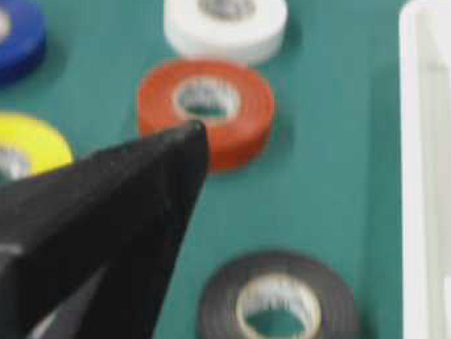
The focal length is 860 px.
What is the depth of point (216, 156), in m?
0.445
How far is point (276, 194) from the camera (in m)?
0.448
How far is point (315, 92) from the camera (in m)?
0.515
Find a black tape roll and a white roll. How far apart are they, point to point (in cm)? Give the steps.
Black tape roll: at (267, 280), depth ~ 38.5 cm
White roll: at (223, 13), depth ~ 54.4 cm
Offset in the image plane ~ 14.4 cm
Depth offset = 54.4 - 38.5 = 15.9 cm
Straight-line distance = sqrt(offset in the image plane**2 + depth offset**2) = sqrt(14.4**2 + 15.9**2) = 21.5 cm
